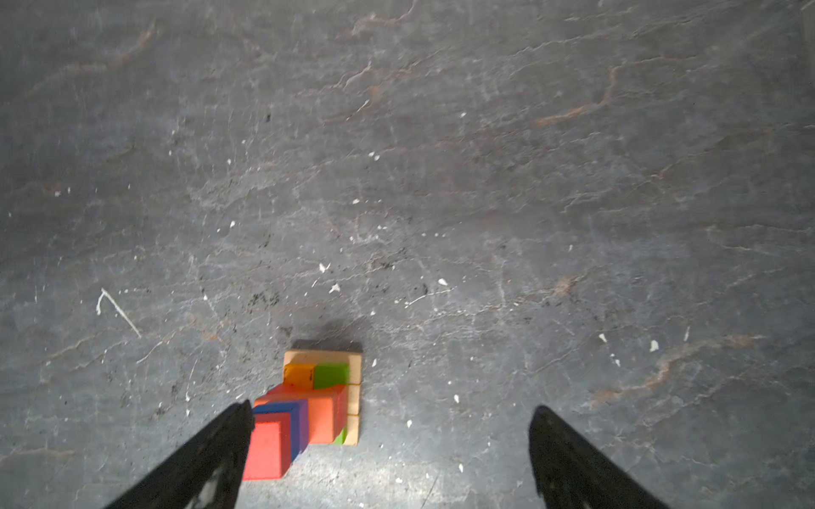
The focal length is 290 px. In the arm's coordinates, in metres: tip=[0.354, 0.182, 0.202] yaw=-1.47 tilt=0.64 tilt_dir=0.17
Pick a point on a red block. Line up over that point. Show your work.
Red block: pixel (270, 444)
Going straight down, the gripper lands at: (397, 345)
Error right in the image ≈ -0.071 m
Error up in the image ≈ -0.038 m
Image right, in the arm's axes = (cos(yaw), sin(yaw)) = (cos(-1.47), sin(-1.47)) = (0.101, -0.995)
Image up, in the arm's axes = (-sin(yaw), cos(yaw)) = (0.995, 0.101)
Move = error right × image right + error up × image up = -0.071 × (0.101, -0.995) + (-0.038) × (0.995, 0.101) = (-0.045, 0.067) m
Target = tip + move = (0.354, 0.182) + (-0.045, 0.067) = (0.309, 0.249) m
Length of the move = √((-0.045)² + 0.067²) = 0.081 m
Lined up already (within 0.02 m)? 0.081 ≥ 0.02, so no
